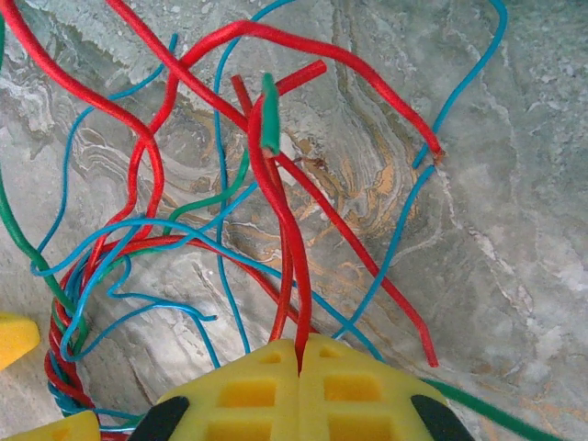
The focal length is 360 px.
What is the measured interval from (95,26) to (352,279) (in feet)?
0.55

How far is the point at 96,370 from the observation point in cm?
16.1

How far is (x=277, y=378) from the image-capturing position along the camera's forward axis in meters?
0.07

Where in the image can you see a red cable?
(287, 239)

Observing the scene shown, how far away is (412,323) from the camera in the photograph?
4.53 inches

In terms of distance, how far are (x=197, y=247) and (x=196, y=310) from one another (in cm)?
2.5

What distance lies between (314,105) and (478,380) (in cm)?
10.5

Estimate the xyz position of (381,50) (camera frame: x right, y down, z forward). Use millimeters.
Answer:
(29, -58, 122)

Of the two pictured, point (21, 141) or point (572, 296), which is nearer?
point (572, 296)

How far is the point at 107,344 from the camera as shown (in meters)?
0.16

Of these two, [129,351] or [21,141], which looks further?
[21,141]

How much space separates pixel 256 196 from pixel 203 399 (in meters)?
0.08

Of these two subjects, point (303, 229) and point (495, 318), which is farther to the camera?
point (303, 229)

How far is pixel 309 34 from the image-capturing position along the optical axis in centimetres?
13.1

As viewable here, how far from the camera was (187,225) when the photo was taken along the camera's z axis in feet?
0.48

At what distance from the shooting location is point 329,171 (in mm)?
127

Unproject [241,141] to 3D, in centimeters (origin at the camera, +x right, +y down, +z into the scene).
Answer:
(-2.1, -3.1, 13.9)

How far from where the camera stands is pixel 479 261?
0.358ft
